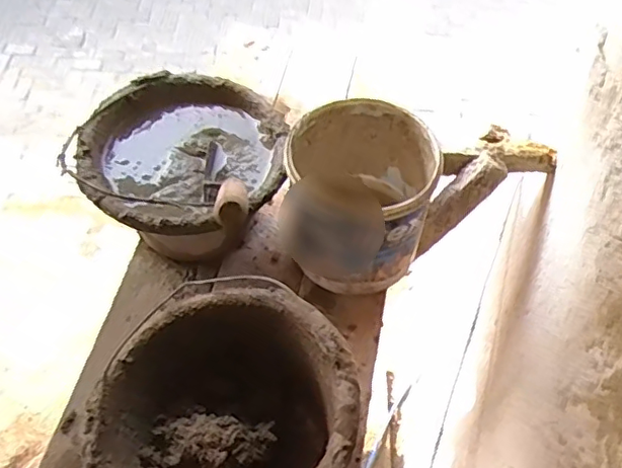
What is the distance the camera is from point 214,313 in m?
0.624

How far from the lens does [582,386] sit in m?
0.803

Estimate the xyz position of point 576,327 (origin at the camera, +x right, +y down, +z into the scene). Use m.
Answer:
(0.379, 0.134, 0.840)

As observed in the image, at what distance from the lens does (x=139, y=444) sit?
60.2cm

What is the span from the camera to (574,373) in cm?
83.5

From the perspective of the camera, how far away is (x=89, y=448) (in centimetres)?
54.0

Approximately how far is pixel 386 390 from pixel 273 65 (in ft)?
6.529

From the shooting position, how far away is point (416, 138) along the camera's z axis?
0.749m

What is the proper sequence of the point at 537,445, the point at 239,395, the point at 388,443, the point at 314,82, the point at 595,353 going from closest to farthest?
the point at 239,395 < the point at 595,353 < the point at 537,445 < the point at 314,82 < the point at 388,443

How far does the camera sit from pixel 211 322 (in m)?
0.630

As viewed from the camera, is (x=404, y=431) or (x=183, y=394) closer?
(x=183, y=394)

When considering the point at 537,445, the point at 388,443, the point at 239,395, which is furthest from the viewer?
the point at 388,443

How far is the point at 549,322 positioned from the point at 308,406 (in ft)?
1.500

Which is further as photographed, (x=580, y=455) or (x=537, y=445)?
(x=537, y=445)

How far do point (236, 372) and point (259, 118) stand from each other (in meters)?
0.331

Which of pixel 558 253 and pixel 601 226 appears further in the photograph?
pixel 558 253

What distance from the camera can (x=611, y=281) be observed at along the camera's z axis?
0.757m

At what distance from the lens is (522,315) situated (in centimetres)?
112.4

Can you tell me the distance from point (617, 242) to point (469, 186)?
303mm

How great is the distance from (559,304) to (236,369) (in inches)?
21.01

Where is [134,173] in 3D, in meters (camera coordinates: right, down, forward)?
(-0.219, -0.075, 0.759)

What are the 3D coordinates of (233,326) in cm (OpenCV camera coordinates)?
(-8.2, 9.9, 64.0)

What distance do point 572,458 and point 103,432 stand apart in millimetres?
611
